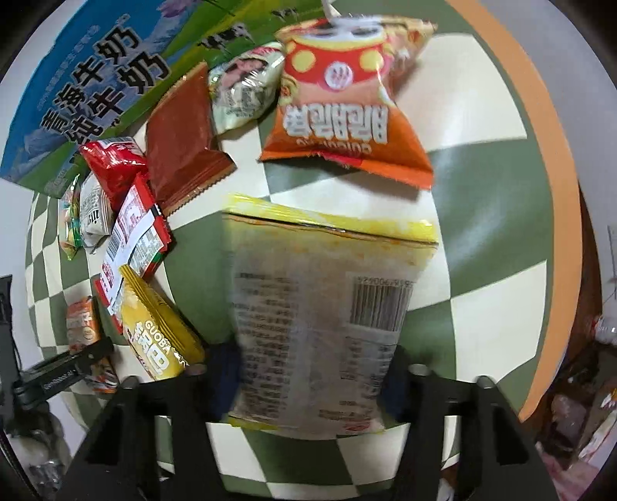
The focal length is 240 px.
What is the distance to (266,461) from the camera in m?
0.119

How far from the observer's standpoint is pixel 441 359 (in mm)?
89

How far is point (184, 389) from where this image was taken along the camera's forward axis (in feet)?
0.185

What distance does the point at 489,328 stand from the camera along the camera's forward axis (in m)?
0.082

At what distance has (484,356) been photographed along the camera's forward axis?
8.2cm

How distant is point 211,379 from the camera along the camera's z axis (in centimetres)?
6.3

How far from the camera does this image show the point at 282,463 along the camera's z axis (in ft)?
0.382

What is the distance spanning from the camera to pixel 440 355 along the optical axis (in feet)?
0.292

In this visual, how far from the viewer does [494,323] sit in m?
0.082
